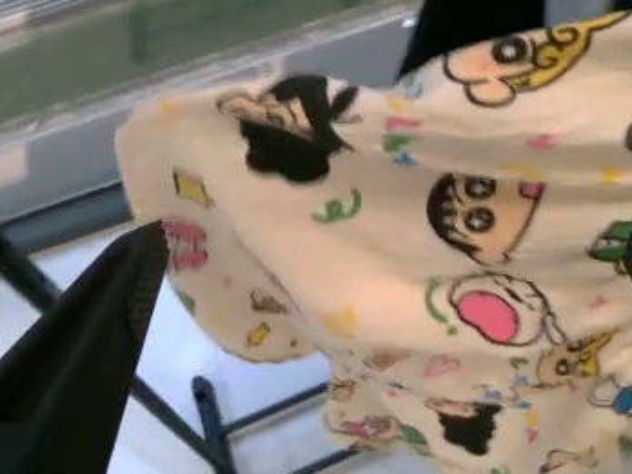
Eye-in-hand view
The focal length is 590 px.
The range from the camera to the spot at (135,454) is 1.24m.
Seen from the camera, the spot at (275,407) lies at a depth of 1.23m.
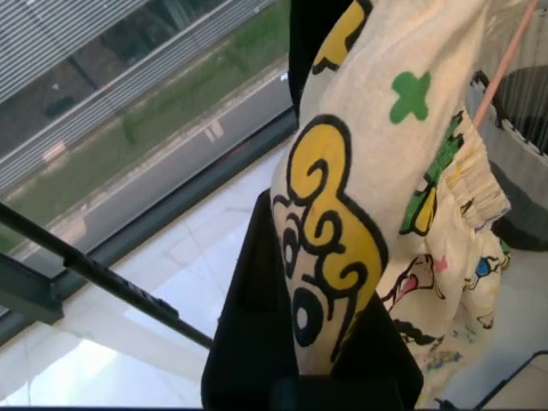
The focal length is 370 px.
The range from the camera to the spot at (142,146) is 1.43m.
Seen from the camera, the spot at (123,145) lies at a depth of 1.38m.
